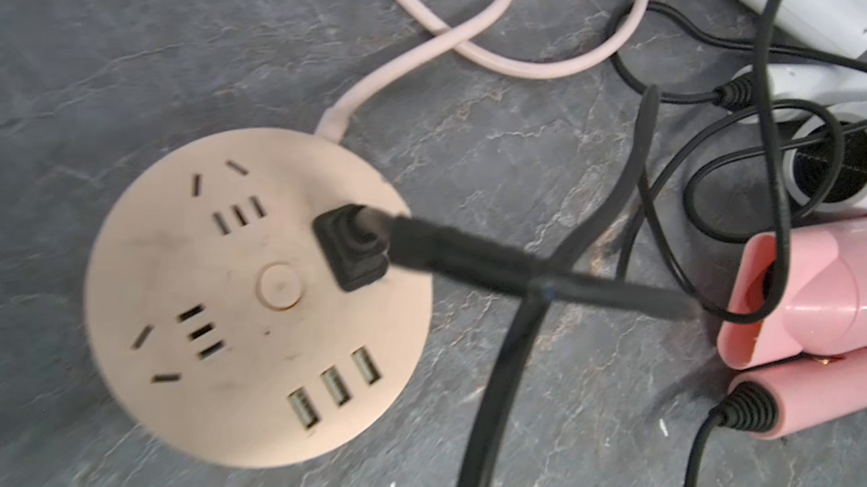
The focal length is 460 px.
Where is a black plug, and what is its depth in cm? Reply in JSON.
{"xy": [354, 248], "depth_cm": 15.5}
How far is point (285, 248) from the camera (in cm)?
15.7
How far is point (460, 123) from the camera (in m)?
0.23
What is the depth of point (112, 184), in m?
0.17
